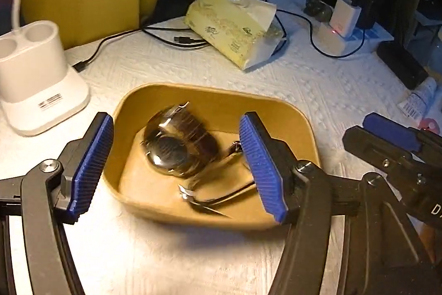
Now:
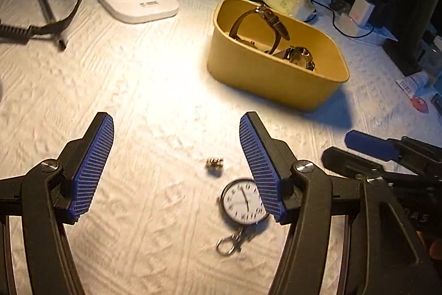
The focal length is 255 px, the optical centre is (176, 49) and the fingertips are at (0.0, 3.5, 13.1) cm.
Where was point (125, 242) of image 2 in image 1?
out of view
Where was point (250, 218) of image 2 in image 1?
out of view
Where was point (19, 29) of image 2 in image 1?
out of view
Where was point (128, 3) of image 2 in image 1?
[25, 107]
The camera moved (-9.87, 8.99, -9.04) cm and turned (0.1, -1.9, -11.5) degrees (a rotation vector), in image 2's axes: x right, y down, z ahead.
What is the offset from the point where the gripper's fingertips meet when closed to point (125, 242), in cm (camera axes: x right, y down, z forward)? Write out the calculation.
Match in image 1: out of view, so can't triangulate
Depth by eye ≈ 11.9 cm
Right of the camera ≈ -3.1 cm
Down from the camera ≈ 11.7 cm
Offset = (right, down, depth) − fingertips = (-3.1, 11.7, 11.9) − (0.0, 3.5, 13.1) = (-3.1, 8.2, -1.2) cm
Would closing now pinch that exact spot? no
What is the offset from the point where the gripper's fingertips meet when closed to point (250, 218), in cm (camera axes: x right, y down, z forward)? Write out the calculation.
Match in image 1: out of view, so can't triangulate
Depth by eye ≈ 14.1 cm
Right of the camera ≈ 5.0 cm
Down from the camera ≈ 11.6 cm
Offset = (right, down, depth) − fingertips = (5.0, 11.6, 14.1) − (0.0, 3.5, 13.1) = (5.0, 8.1, 1.0) cm
Would closing now pinch that exact spot? no
